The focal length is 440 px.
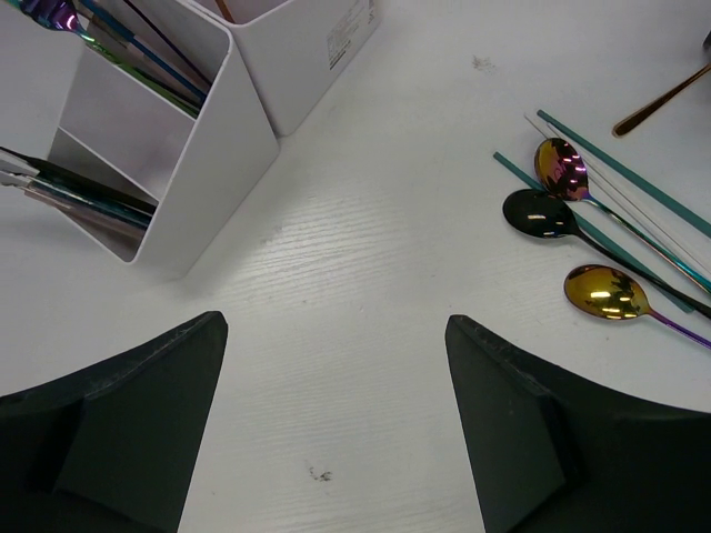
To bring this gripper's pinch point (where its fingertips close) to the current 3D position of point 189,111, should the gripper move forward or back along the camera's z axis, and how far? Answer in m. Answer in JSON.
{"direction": "forward", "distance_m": 0.115}

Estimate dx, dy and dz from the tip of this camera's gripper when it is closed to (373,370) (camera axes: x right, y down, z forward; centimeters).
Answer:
(2.2, 5.6, 17.8)

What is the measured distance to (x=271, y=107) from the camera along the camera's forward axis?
31.2 cm

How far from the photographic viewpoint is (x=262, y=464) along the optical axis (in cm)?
32.0

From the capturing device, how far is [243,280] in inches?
13.62

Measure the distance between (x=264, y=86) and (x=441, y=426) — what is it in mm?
268

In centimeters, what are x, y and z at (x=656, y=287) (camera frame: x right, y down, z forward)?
(22.9, 1.1, 32.3)

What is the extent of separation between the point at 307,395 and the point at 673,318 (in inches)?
11.00

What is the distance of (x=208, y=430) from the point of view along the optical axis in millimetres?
327

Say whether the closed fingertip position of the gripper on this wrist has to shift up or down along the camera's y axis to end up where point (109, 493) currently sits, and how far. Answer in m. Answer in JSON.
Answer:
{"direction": "down", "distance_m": 0.024}

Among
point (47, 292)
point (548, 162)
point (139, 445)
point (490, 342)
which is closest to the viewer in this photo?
point (139, 445)

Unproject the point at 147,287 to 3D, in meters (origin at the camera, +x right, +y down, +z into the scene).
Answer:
(-0.165, 0.011, 0.350)

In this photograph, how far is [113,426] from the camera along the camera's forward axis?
81 mm

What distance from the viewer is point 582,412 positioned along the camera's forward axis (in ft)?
0.213

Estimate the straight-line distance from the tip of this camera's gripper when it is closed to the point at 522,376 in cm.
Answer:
7.3

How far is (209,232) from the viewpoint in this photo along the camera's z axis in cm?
33.8

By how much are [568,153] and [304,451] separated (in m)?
0.295

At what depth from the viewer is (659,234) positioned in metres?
0.330

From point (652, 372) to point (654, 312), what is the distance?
44 mm

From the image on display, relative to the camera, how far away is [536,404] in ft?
0.258

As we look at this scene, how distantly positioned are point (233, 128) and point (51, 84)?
0.239 m

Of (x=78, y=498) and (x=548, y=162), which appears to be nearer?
(x=78, y=498)

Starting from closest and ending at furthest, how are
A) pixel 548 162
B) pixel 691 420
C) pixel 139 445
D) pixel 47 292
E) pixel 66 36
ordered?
pixel 691 420, pixel 139 445, pixel 548 162, pixel 47 292, pixel 66 36

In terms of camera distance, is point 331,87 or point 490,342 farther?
point 331,87

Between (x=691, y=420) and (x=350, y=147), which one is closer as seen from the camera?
(x=691, y=420)

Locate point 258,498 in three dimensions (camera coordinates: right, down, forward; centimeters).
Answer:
(-6.8, 16.5, 31.6)

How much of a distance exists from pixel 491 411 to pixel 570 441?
0.037 metres
